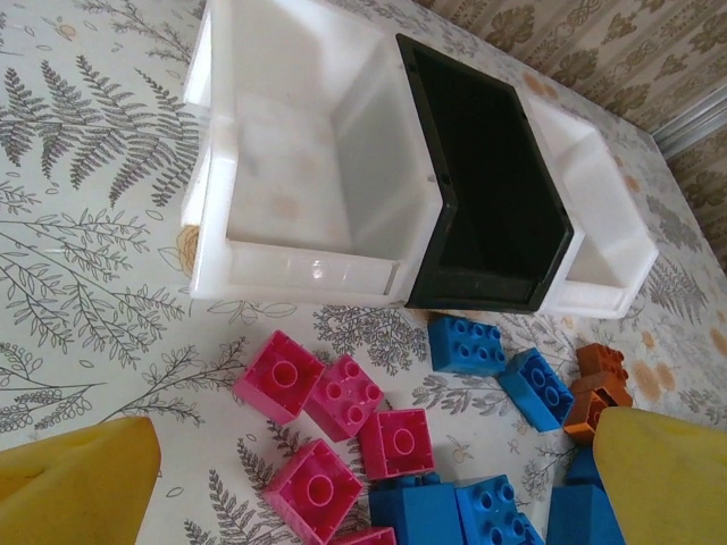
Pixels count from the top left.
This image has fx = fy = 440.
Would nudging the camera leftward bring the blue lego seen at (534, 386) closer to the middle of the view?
No
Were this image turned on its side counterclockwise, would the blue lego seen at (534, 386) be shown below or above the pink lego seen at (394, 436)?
Above
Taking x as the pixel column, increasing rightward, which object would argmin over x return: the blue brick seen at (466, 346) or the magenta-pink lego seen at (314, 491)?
The magenta-pink lego
